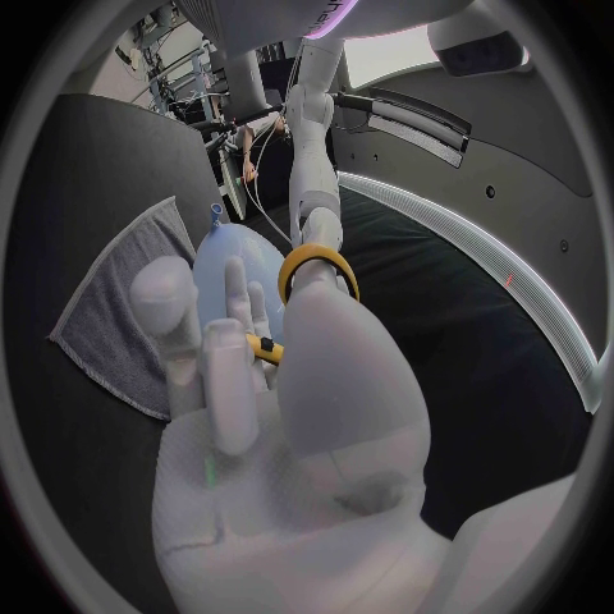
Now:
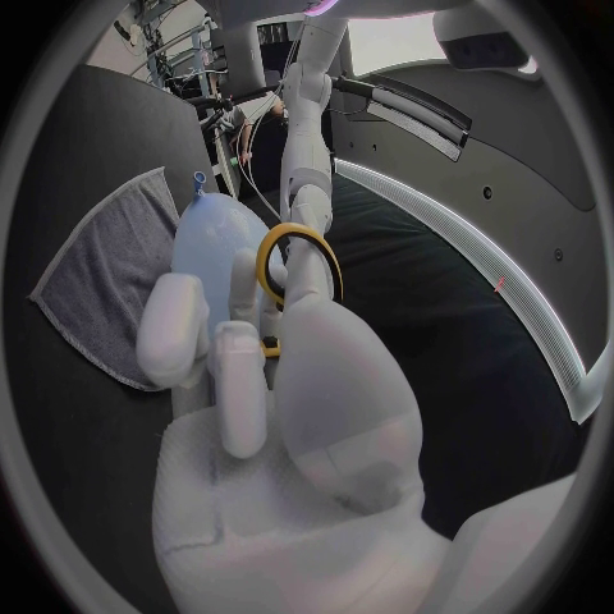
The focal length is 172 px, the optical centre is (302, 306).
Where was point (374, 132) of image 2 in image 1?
[374, 143]
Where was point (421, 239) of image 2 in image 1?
[427, 245]
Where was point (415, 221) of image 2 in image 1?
[420, 228]
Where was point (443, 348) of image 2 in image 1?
[454, 353]
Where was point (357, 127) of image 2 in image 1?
[357, 138]
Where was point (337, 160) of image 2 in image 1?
[339, 173]
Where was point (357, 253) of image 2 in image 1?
[365, 265]
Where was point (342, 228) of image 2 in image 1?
[348, 240]
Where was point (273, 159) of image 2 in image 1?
[276, 176]
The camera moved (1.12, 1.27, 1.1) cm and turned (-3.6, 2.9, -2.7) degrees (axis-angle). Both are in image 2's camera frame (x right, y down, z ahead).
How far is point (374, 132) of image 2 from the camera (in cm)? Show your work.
Match in image 1: (374, 143)
Lens distortion: too large to triangulate
Depth by eye: about 154.6 cm
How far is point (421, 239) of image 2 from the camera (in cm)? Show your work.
Match in image 1: (427, 245)
Lens distortion: too large to triangulate
Depth by eye: about 127.0 cm
